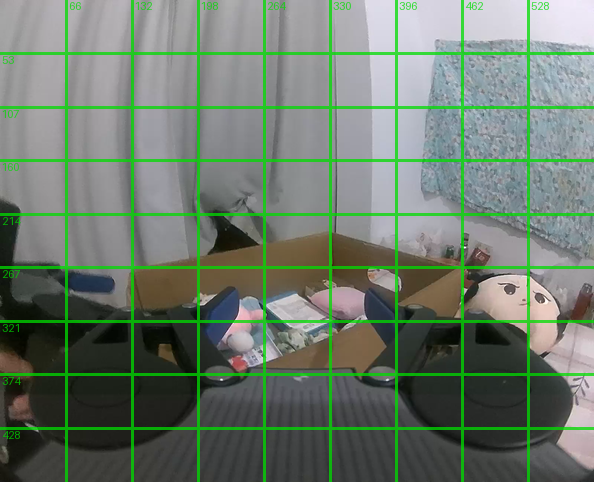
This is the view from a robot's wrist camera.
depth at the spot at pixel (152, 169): 1.073 metres
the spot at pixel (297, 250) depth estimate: 0.511 metres
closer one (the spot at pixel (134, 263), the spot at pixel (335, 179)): the spot at pixel (134, 263)
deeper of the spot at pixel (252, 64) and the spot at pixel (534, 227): the spot at pixel (252, 64)
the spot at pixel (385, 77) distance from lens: 1.362 metres
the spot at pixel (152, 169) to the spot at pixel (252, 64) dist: 0.823 metres
